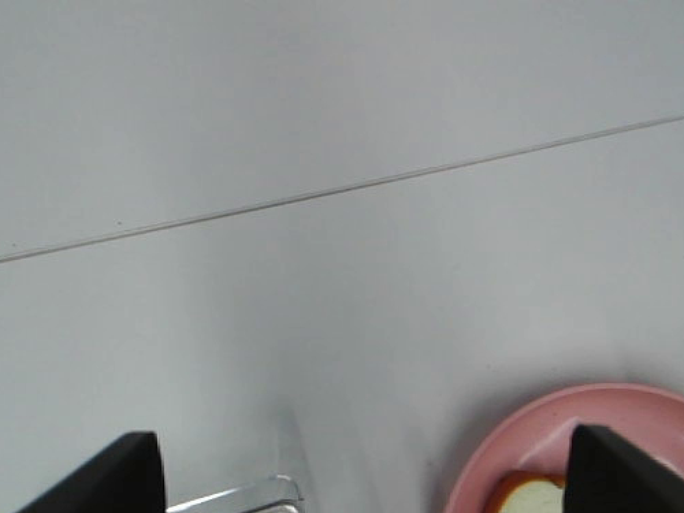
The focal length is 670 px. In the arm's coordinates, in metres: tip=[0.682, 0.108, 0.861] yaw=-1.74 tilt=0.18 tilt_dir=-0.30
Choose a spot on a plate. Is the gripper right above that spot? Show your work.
Plate: pixel (676, 430)
Where the gripper would land: (344, 285)
Gap right in the image ≈ 0.156 m
Gap up in the image ≈ -0.063 m
Image right, in the arm's axes = (cos(yaw), sin(yaw)) = (cos(-1.74), sin(-1.74)) = (-0.168, -0.986)
Image up, in the arm's axes = (-sin(yaw), cos(yaw)) = (0.986, -0.168)
Move = gap right · image right + gap up · image up = 0.156 · (-0.168, -0.986) + (-0.063) · (0.986, -0.168) = (-0.088, -0.143) m
New position = tip + move = (0.682, 0.108) + (-0.088, -0.143) = (0.594, -0.035) m
Distance to move = √((-0.088)² + (-0.143)²) = 0.168 m
Lined up (within 0.02 m)? 0.168 ≥ 0.02, so no
